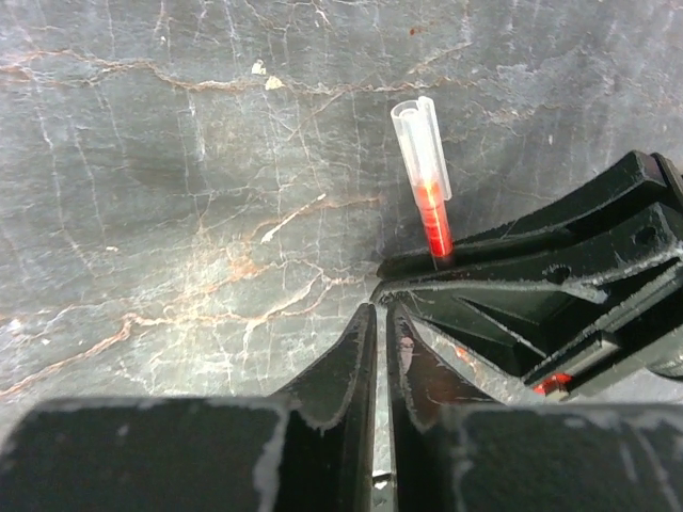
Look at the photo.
[request] I'm trying to figure out how much farther back the surface at (x=281, y=305) is than the surface at (x=279, y=22). Any idea?
[reply] About 0.044 metres further away.
[request] I'm trying to figure out how much farther back the surface at (x=679, y=210) is than the surface at (x=284, y=435). Any idea?
[reply] About 0.118 metres further away.
[request] I'm trying to figure out how much farther back the surface at (x=476, y=163) is than the surface at (x=634, y=267). Any idea?
[reply] About 0.086 metres further away.
